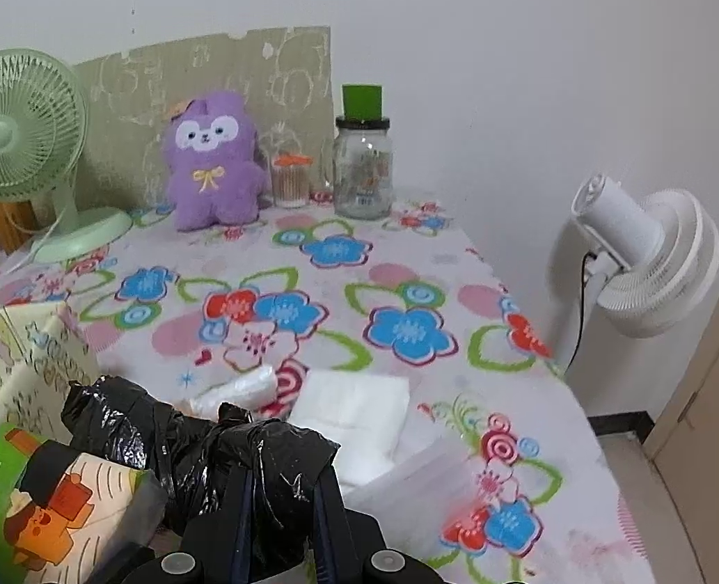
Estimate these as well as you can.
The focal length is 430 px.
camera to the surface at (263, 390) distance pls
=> 277 millimeters or so.
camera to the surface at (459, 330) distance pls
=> 386 millimeters or so.
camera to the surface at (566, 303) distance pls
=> 910 millimeters or so.
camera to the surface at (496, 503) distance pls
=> 231 millimeters or so.
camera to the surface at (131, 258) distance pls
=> 508 millimeters or so.
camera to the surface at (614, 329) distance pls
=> 982 millimeters or so.
